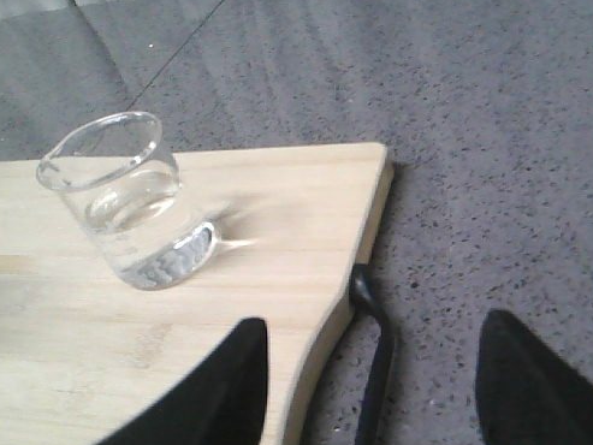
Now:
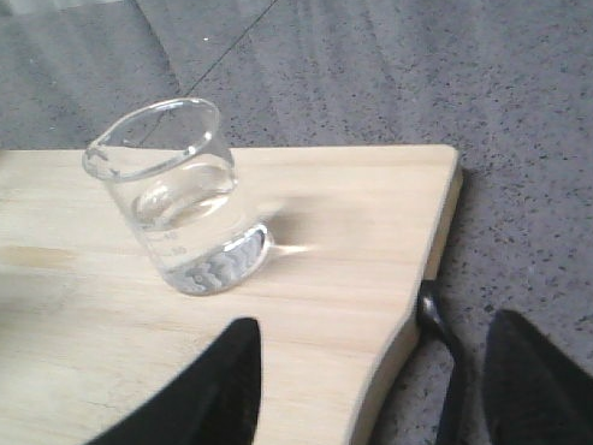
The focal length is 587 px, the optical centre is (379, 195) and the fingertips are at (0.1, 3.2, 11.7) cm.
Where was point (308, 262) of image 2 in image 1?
[252, 254]
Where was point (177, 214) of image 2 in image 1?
[127, 217]
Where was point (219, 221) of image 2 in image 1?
[167, 222]
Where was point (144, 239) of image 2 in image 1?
[98, 242]
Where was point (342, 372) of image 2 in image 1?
[282, 347]
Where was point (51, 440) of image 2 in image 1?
[22, 426]
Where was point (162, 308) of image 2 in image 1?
[118, 303]
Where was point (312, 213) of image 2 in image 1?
[255, 210]
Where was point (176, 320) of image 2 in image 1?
[131, 313]
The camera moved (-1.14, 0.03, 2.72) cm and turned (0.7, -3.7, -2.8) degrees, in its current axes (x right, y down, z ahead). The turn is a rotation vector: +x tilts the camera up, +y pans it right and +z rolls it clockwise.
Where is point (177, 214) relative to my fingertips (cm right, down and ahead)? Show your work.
In image 1: (127, 217)
Lens distortion: small
With the camera's turn undone = (127, 217) rotated by (-0.7, 3.7, 2.8) degrees = (170, 212)
Disparity in x = 170 - 177 = -7 px, too small to triangulate
Estimated depth ~ 20.2 cm
Right of the camera = (x - centre x) * depth / focal length = (177 - 379) * 20.2 / 587 = -7.0 cm
Down from the camera = (y - centre y) * depth / focal length = (214 - 195) * 20.2 / 587 = 0.7 cm
Offset = (right, down, depth) - fingertips = (-7.0, 0.7, 20.2) - (0.1, 3.2, 11.7) = (-7.1, -2.5, 8.5) cm
Would closing now pinch that exact spot? no
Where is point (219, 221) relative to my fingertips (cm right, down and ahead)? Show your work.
In image 1: (167, 222)
Lens distortion: small, but the parallax is too slight for a reliable depth
Estimated depth ~ 21.0 cm
Right of the camera = (x - centre x) * depth / focal length = (219 - 379) * 21.0 / 587 = -5.7 cm
Down from the camera = (y - centre y) * depth / focal length = (221 - 195) * 21.0 / 587 = 0.9 cm
Offset = (right, down, depth) - fingertips = (-5.7, 0.9, 21.0) - (0.1, 3.2, 11.7) = (-5.8, -2.3, 9.3) cm
Would closing now pinch that exact spot? no
